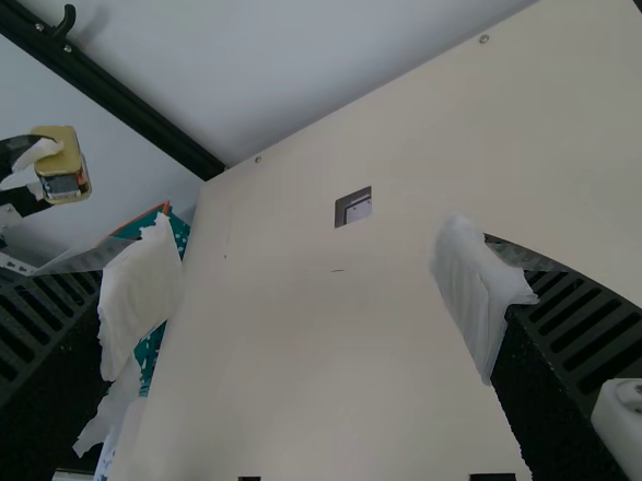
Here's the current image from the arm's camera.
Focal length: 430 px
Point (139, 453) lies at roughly 64.8 centimeters from the camera.
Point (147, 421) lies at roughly 67.3 centimeters from the camera.
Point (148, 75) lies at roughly 77.5 centimeters from the camera.
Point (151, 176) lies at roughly 98.2 centimeters from the camera.
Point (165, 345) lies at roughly 73.6 centimeters from the camera.
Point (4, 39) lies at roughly 71.8 centimeters from the camera.
